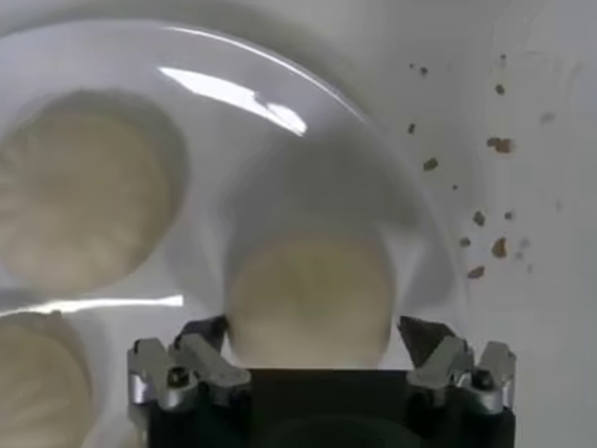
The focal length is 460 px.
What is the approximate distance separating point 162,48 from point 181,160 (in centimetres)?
5.2

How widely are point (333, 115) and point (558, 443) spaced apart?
22.2cm

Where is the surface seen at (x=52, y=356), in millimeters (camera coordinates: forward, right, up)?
(211, -114, -61)

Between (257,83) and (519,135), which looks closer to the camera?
(257,83)

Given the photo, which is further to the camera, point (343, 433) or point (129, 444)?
point (129, 444)

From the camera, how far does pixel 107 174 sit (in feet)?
0.673

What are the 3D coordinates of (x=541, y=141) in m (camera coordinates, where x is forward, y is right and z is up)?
(0.250, 0.132, 0.045)

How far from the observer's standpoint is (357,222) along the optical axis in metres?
0.238

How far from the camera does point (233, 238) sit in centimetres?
23.1

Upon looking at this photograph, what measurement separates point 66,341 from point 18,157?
0.294ft

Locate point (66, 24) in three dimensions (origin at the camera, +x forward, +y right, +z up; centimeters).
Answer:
(20.2, -10.4, 8.9)

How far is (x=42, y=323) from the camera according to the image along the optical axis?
0.222 m

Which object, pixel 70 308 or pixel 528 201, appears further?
pixel 528 201

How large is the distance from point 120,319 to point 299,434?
0.131 metres

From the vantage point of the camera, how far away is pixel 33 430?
7.75 inches

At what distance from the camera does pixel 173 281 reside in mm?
229

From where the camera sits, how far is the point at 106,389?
0.749 feet

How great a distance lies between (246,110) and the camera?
0.221m

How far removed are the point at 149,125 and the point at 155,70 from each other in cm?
2.6

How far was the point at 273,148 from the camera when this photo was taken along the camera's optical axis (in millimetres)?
227

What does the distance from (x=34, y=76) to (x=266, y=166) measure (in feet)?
0.371

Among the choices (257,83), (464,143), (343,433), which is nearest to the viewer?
(343,433)

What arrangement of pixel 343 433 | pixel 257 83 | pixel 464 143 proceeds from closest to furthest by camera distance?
pixel 343 433, pixel 257 83, pixel 464 143
